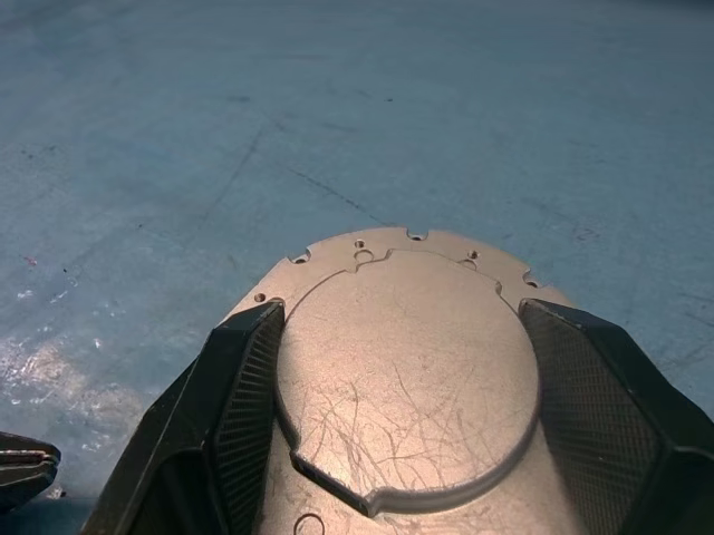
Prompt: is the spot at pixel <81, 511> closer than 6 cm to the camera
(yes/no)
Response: No

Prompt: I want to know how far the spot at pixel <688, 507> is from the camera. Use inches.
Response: 2.4 in.

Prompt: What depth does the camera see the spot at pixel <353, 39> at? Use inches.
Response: The depth is 12.4 in.

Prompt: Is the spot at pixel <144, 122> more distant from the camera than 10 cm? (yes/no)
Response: Yes

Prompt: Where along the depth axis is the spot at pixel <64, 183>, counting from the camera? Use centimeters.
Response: Roughly 21.5 cm from the viewpoint.

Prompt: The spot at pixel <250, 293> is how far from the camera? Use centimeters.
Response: It's roughly 11.5 cm from the lens.

